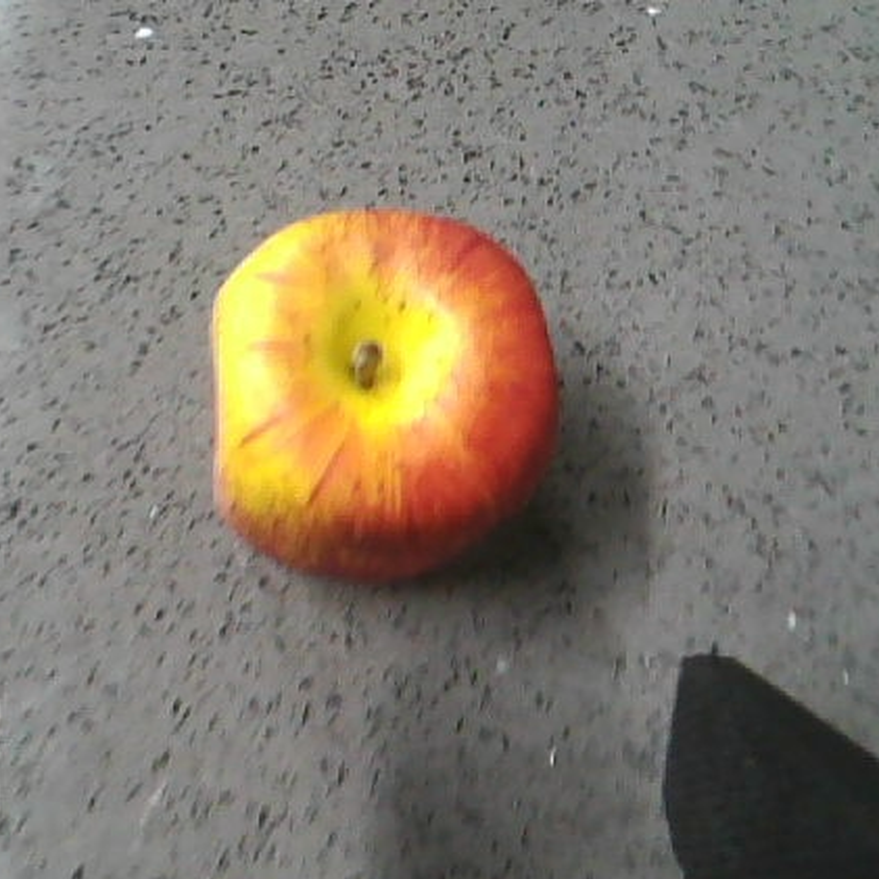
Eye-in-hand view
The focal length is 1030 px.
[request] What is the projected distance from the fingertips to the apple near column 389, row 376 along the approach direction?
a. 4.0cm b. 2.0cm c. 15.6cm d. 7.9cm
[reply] d. 7.9cm
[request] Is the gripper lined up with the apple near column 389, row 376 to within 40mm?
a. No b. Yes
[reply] b. Yes
